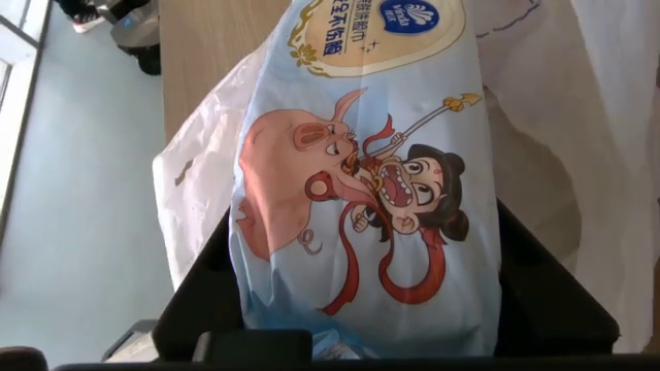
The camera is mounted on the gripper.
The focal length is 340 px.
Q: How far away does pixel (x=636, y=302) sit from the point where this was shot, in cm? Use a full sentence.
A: The distance from the camera to pixel (x=636, y=302) is 17.5 centimeters.
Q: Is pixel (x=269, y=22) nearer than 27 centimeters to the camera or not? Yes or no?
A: no
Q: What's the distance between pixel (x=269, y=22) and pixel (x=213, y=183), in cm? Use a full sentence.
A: The segment joining pixel (x=269, y=22) and pixel (x=213, y=183) has a length of 28.6 centimeters.
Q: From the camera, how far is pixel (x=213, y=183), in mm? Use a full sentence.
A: The camera sees pixel (x=213, y=183) at a depth of 199 millimeters.
